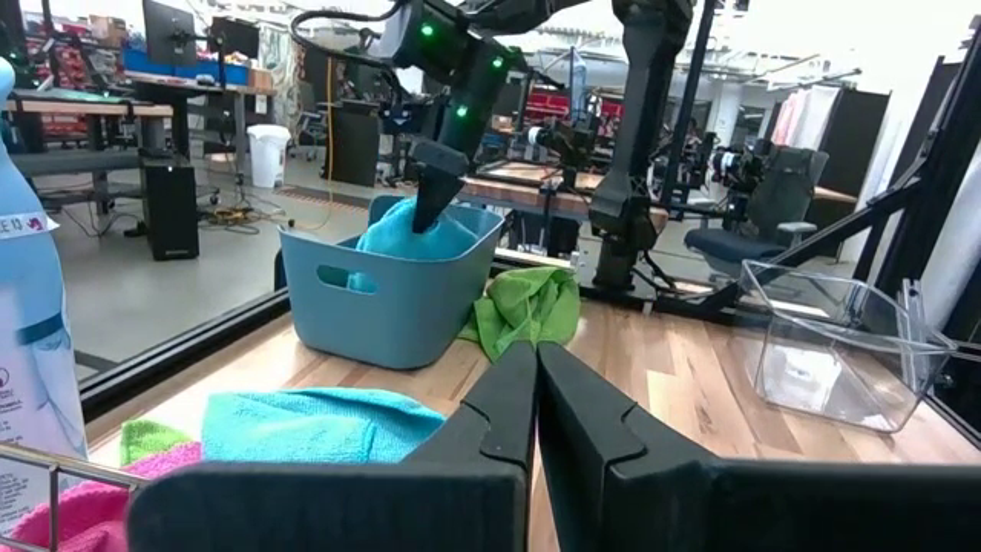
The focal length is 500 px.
Operator: Ignoring the half of the frame that the part of the teal towel at pixel [339, 423] is missing from, which half remains to look at, left or right? Return JSON.
Robot: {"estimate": "left"}
Operator: The teal towel at pixel [339, 423] should sit in the middle of the final image. Adding canvas is not allowed, only trimming: which side, right or left? Return JSON.
Robot: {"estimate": "right"}
